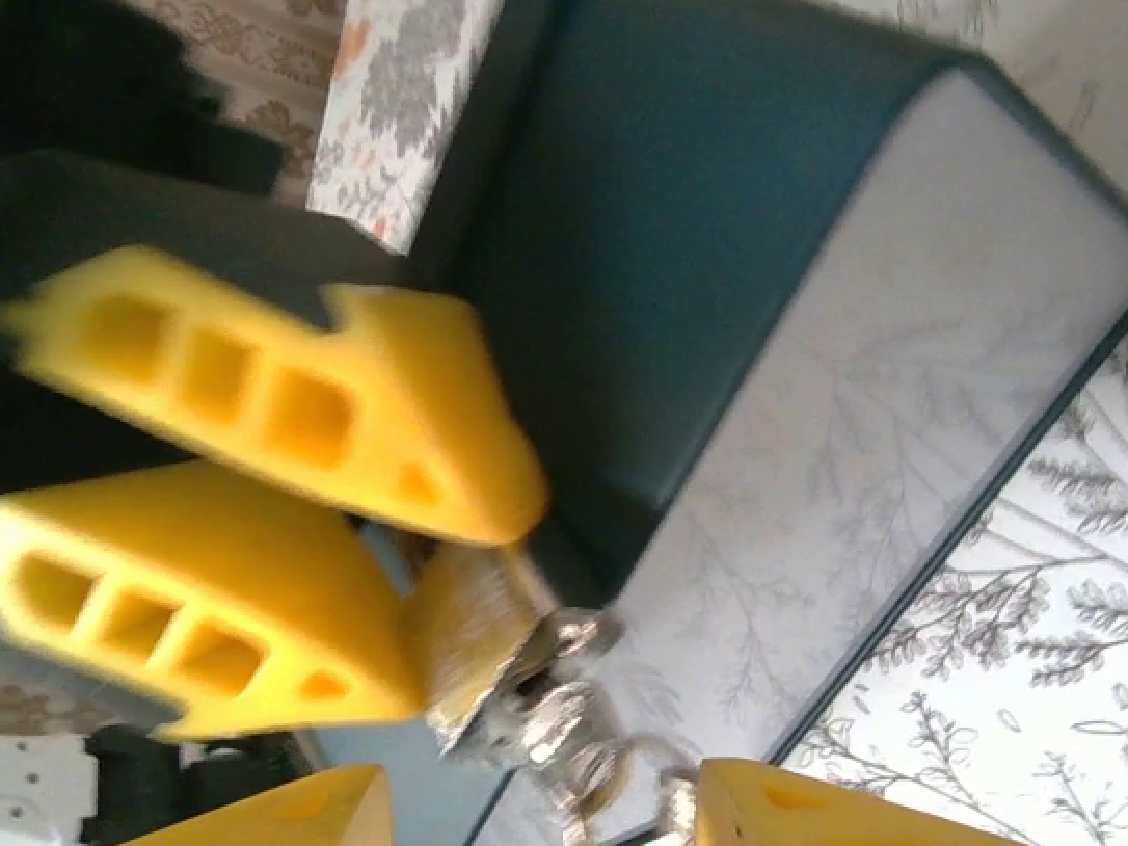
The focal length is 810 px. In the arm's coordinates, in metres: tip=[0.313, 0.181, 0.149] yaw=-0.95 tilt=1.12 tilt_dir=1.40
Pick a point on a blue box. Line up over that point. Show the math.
Blue box: pixel (736, 346)
Where the gripper would land: (1080, 743)
Gap right in the image ≈ 0.022 m (measured in the arm's xy plane; from this camera angle, the point appears left of the landing spot)
Gap up in the image ≈ 0.052 m
Image right, in the arm's axes = (cos(yaw), sin(yaw)) = (cos(-0.95), sin(-0.95)) = (0.582, -0.813)
Image up, in the arm's axes = (-sin(yaw), cos(yaw)) = (0.813, 0.582)
Move = gap right × image right + gap up × image up = 0.022 × (0.582, -0.813) + 0.052 × (0.813, 0.582) = (0.055, 0.012) m
New position = tip + move = (0.313, 0.181) + (0.055, 0.012) = (0.368, 0.193) m
Distance to move = √(0.055² + 0.012²) = 0.056 m
Lined up before moving (within 0.02 m)? 0.056 ≥ 0.02, so no
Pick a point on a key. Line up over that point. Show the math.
Key: pixel (559, 668)
Where the gripper would land: (1080, 743)
Gap right in the image ≈ -0.006 m
Gap up in the image ≈ 0.015 m
Image right, in the arm's axes = (cos(yaw), sin(yaw)) = (cos(-0.95), sin(-0.95)) = (0.582, -0.813)
Image up, in the arm's axes = (-sin(yaw), cos(yaw)) = (0.813, 0.582)
Move = gap right × image right + gap up × image up = -0.006 × (0.582, -0.813) + 0.015 × (0.813, 0.582) = (0.009, 0.014) m
New position = tip + move = (0.313, 0.181) + (0.009, 0.014) = (0.322, 0.195) m
Distance to move = √(0.009² + 0.014²) = 0.017 m
Lined up before moving (within 0.02 m)? 0.017 < 0.02, so yes
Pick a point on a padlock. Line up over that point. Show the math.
Padlock: pixel (466, 616)
Where the gripper would land: (1080, 743)
Gap right in the image ≈ -0.016 m
Gap up in the image ≈ 0.022 m
Image right, in the arm's axes = (cos(yaw), sin(yaw)) = (cos(-0.95), sin(-0.95)) = (0.582, -0.813)
Image up, in the arm's axes = (-sin(yaw), cos(yaw)) = (0.813, 0.582)
Move = gap right × image right + gap up × image up = -0.016 × (0.582, -0.813) + 0.022 × (0.813, 0.582) = (0.009, 0.026) m
New position = tip + move = (0.313, 0.181) + (0.009, 0.026) = (0.322, 0.207) m
Distance to move = √(0.009² + 0.026²) = 0.028 m
Lined up before moving (within 0.02 m)? 0.028 ≥ 0.02, so no
